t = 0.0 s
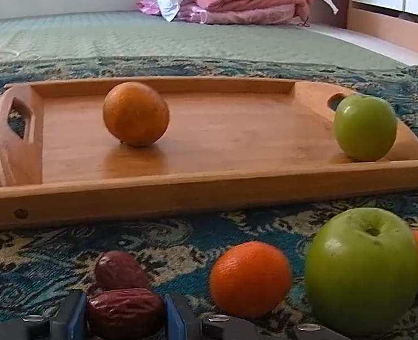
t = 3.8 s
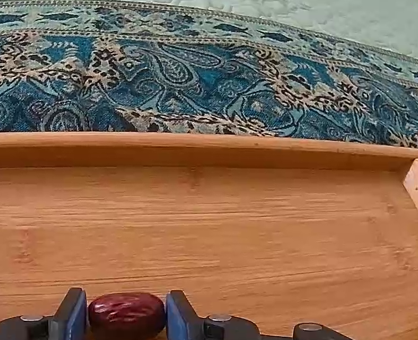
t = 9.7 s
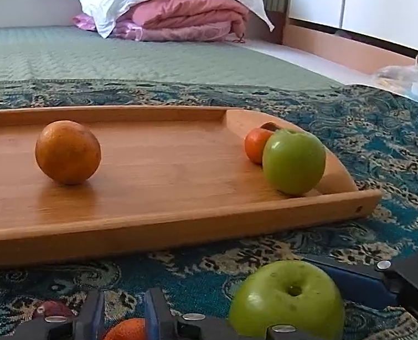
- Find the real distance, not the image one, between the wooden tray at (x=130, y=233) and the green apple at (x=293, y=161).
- 16.3 cm
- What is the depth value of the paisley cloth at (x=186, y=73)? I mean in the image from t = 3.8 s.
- 32.8 cm
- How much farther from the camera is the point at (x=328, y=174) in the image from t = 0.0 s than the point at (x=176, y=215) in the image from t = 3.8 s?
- 6.0 cm
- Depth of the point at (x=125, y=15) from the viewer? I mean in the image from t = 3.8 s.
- 39.0 cm
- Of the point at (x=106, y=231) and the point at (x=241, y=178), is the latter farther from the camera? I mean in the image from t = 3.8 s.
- yes
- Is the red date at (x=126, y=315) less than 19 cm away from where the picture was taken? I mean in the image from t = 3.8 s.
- yes
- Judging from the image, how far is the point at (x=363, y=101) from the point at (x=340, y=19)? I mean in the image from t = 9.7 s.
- 80.2 cm
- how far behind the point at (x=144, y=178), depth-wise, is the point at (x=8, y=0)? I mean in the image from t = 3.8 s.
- 14.3 cm
